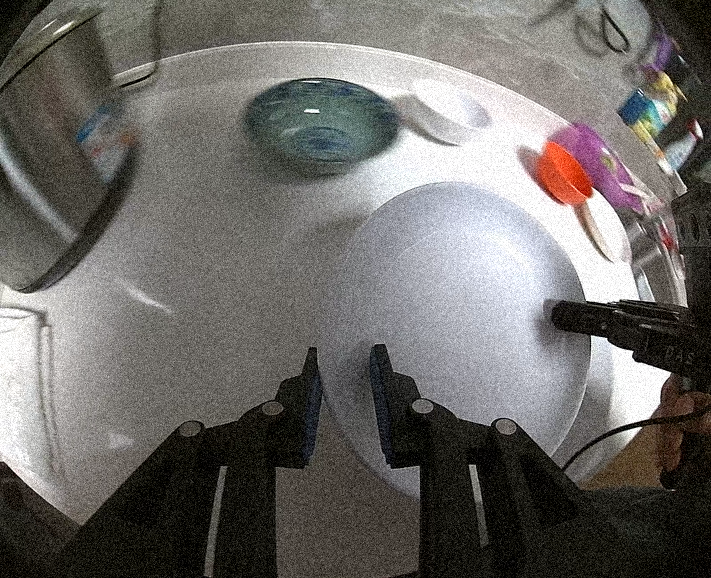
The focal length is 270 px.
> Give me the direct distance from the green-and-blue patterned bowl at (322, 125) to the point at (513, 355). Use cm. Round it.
28
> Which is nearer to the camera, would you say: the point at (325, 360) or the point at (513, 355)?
point at (325, 360)
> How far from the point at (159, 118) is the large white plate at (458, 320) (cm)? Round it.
42
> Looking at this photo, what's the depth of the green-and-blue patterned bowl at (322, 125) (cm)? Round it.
26
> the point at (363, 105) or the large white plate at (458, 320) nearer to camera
large white plate at (458, 320)
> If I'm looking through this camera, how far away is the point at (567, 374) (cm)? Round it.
13
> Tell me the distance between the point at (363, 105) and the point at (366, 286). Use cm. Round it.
23
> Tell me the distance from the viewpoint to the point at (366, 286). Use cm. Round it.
13
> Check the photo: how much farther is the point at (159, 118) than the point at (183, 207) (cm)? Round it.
4
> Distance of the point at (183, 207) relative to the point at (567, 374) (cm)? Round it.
33
